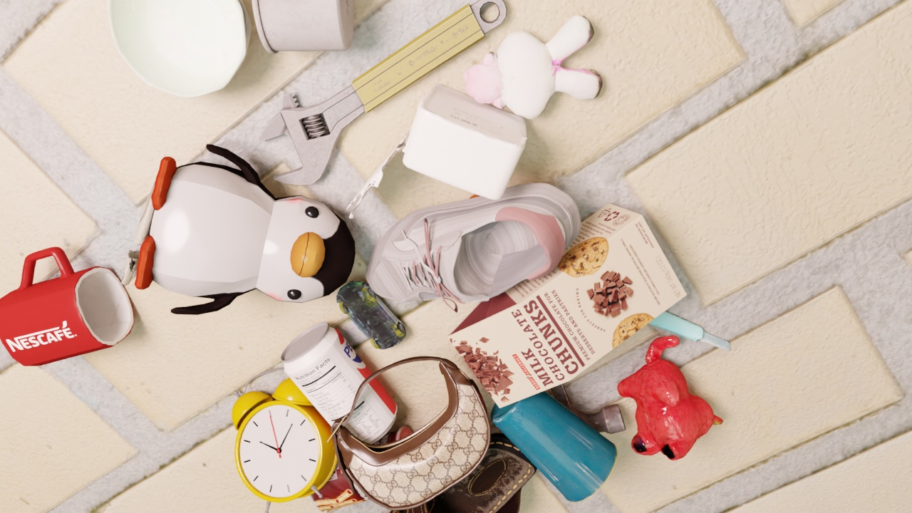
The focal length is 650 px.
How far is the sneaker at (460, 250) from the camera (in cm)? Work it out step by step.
Edges: (366, 275), (580, 223)
Physical size parallel to the image plane ≈ 20.5 cm
Size in the image = √((580 - 366)² + (275 - 223)²) = 220 px
Depth = focal length · physical size / size in the image = 650 · 20.5 / 220 = 60.6 cm
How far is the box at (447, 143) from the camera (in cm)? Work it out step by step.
Edges: (444, 86), (351, 217)
Physical size parallel to the image plane ≈ 14.5 cm
Size in the image = √((444 - 351)² + (217 - 86)²) = 161 px
Depth = focal length · physical size / size in the image = 650 · 14.5 / 161 = 58.5 cm
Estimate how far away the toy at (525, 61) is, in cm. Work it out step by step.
Edges: (465, 72), (591, 38)
Physical size parallel to the image plane ≈ 11.6 cm
Size in the image = √((591 - 465)² + (72 - 38)²) = 131 px
Depth = focal length · physical size / size in the image = 650 · 11.6 / 131 = 57.6 cm
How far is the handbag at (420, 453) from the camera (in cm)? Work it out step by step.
Edges: (345, 474), (475, 384)
Physical size parallel to the image plane ≈ 16.6 cm
Size in the image = √((475 - 345)² + (474 - 384)²) = 158 px
Depth = focal length · physical size / size in the image = 650 · 16.6 / 158 = 68.3 cm
